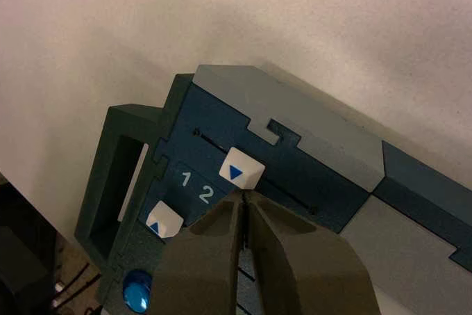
The top slider is approximately 2.0 cm in width.
Of the twin white slider knob and the top slider, the one sitting further away is the twin white slider knob.
